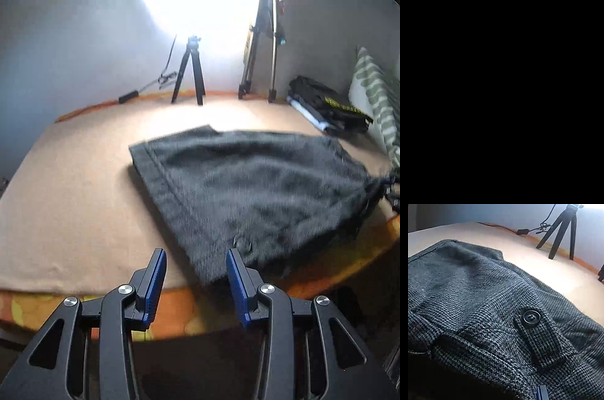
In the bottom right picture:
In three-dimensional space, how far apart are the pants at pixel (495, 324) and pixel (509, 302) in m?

Around 0.038m, point to point.

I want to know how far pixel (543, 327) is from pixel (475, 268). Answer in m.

Looks like 0.140m.

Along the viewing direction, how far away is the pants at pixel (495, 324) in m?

I'd say 0.131m.

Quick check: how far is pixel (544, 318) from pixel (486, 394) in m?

I get 0.085m.

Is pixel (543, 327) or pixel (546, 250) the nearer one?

Looks like pixel (543, 327).

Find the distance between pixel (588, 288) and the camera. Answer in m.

Close to 0.376m.

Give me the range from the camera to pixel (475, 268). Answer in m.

That's 0.240m.

